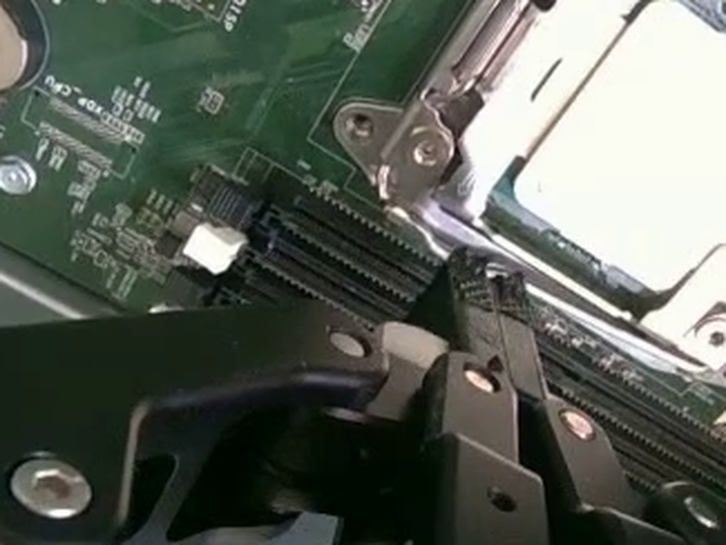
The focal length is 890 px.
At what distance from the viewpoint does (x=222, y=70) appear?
167 millimetres

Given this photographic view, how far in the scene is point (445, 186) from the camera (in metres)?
0.166

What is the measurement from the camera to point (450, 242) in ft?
0.577

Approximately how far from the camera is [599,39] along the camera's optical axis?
0.150 m

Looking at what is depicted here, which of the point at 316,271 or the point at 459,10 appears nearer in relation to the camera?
the point at 459,10

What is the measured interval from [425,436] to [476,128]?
0.237ft

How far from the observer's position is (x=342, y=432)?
10.8cm

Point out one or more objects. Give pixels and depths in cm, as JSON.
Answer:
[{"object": "motherboard", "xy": [184, 81], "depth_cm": 16.9}]

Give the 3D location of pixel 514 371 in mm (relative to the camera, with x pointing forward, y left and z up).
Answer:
(130, -23, -15)

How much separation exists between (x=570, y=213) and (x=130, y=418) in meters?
0.104

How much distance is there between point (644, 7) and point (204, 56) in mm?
77

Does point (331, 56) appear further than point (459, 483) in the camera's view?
Yes

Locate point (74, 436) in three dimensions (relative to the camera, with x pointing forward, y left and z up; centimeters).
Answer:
(7.7, 2.5, -1.4)

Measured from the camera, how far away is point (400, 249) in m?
0.178

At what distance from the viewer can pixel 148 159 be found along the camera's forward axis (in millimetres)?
177

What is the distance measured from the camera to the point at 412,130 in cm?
16.3

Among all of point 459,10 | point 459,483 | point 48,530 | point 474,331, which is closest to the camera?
point 48,530
